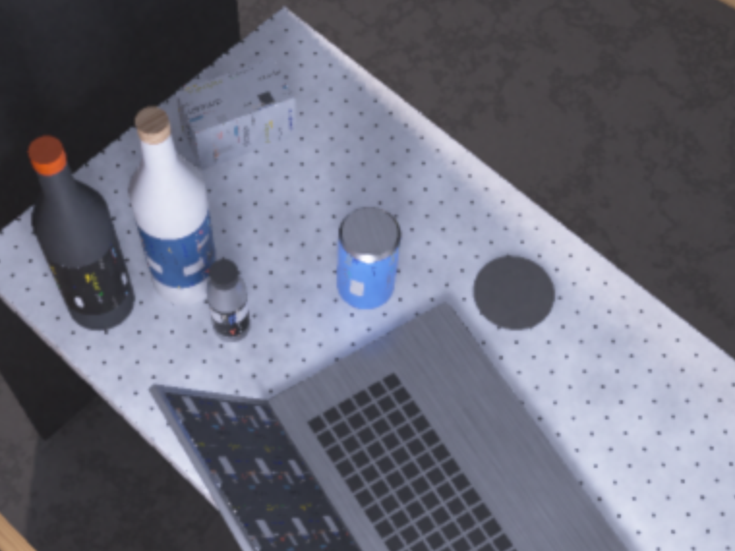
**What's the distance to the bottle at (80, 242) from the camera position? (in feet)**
about 3.7 ft

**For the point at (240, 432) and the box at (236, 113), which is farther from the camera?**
the box at (236, 113)

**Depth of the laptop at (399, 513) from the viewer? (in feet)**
about 3.9 ft

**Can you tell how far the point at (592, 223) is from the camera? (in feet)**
about 7.6 ft

